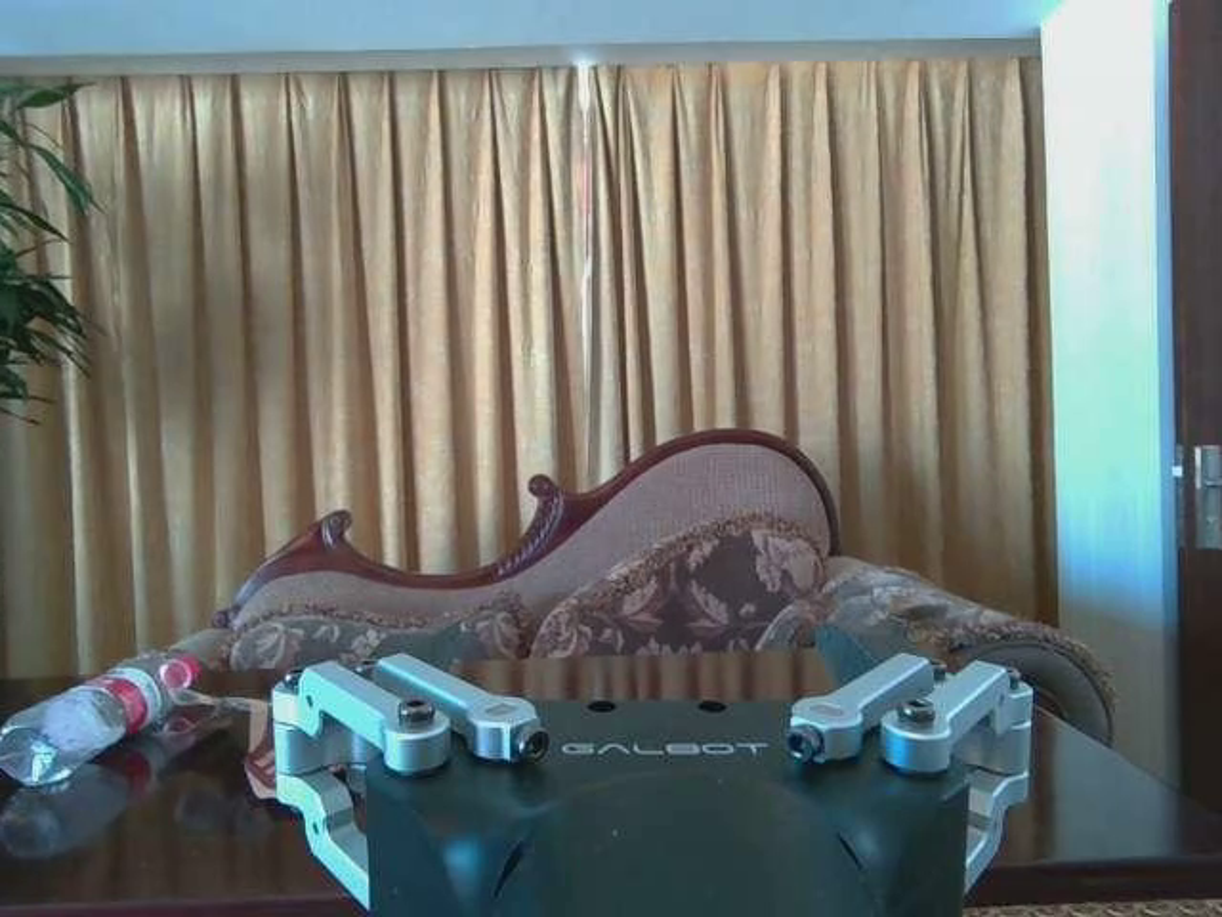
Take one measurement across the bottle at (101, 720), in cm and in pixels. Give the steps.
Actual size ≈ 5.7 cm
Opposite edges: (84, 684), (113, 744)
Size in the image = sqrt((113 - 84)^2 + (744 - 684)^2) = 67 px
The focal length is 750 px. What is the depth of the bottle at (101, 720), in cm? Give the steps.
Distance = focal length * actual size / size in the image = 750 * 5.7 / 67 = 63.8 cm
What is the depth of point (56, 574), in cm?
254.0
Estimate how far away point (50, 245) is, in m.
2.50
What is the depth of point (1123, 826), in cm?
48.3
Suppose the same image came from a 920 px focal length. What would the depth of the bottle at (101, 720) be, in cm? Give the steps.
Distance = focal length * actual size / size in the image = 920 * 5.7 / 67 = 78.3 cm
